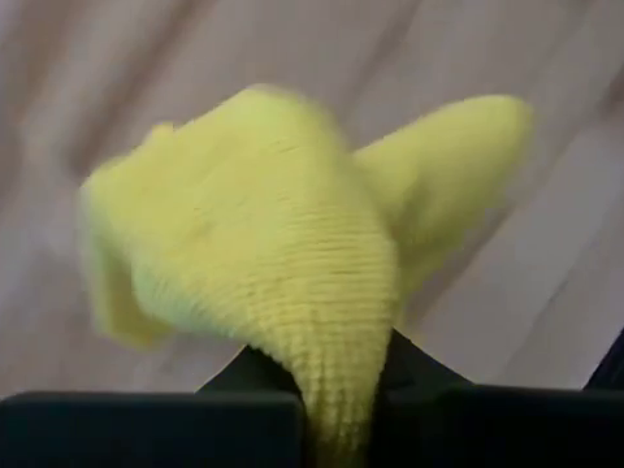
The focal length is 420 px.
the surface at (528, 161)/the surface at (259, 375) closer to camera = The surface at (259, 375)
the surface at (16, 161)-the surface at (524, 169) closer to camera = The surface at (16, 161)
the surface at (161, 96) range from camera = 0.22 metres
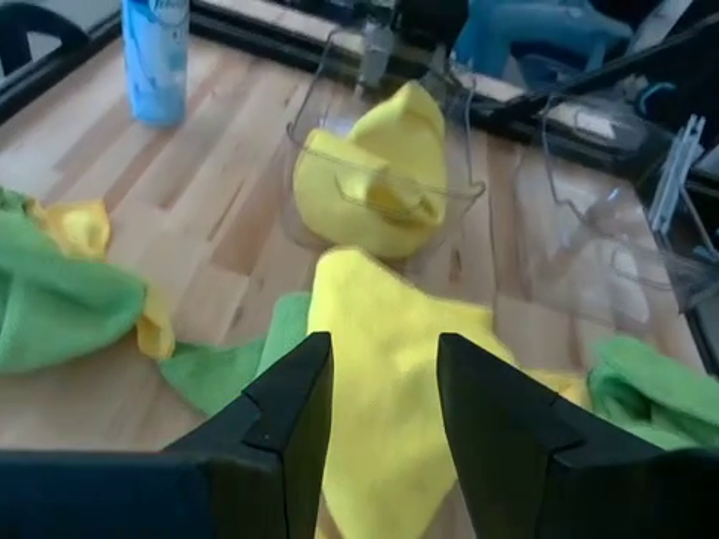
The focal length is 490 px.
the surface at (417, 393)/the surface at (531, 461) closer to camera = The surface at (531, 461)
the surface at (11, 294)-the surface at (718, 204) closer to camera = The surface at (11, 294)
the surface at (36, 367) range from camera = 0.28 metres
